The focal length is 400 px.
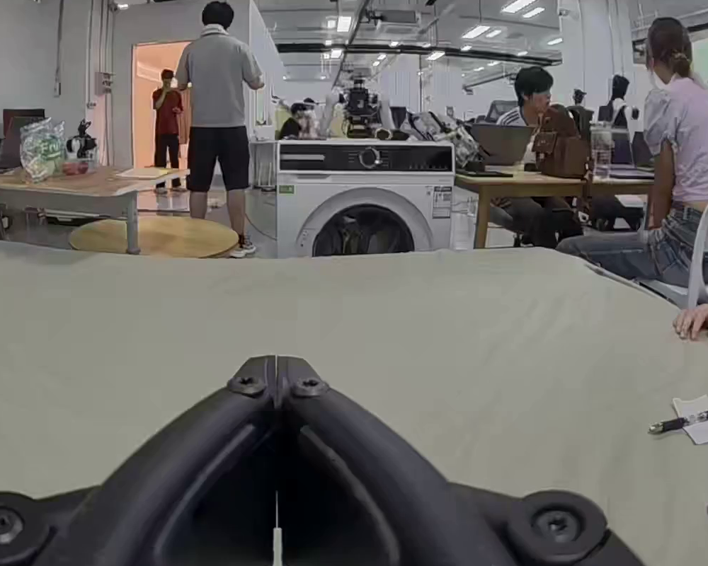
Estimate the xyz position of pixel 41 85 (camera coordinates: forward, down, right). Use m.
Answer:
(4.084, -2.691, -4.513)

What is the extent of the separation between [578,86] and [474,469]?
22.454 ft

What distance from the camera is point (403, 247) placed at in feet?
4.577

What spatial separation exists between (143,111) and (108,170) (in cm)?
536.9

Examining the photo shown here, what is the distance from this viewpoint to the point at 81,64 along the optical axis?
169.49 inches

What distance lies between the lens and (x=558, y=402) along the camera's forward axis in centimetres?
45.7

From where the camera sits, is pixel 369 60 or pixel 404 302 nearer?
pixel 404 302

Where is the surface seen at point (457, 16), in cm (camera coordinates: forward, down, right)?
(692.5, -526.1, 238.4)

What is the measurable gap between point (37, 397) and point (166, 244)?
4.229 ft

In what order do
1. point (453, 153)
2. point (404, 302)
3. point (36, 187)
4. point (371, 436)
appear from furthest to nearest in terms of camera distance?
point (453, 153)
point (36, 187)
point (404, 302)
point (371, 436)

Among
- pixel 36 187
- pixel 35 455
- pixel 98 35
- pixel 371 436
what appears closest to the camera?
pixel 371 436

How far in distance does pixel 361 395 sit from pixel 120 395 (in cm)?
28.3

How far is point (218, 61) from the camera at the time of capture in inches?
85.01

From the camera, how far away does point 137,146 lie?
5447 millimetres

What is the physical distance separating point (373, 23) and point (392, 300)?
7931 mm

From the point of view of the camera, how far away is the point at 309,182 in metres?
1.241

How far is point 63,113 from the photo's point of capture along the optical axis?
4472 millimetres

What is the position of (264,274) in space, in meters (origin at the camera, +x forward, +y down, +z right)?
(0.872, -0.015, -0.195)

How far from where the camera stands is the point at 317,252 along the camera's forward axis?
4.466 ft

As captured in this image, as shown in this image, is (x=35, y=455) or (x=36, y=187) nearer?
(x=35, y=455)

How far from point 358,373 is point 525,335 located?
287 mm

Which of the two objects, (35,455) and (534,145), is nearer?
(35,455)

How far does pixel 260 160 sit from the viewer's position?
5700mm
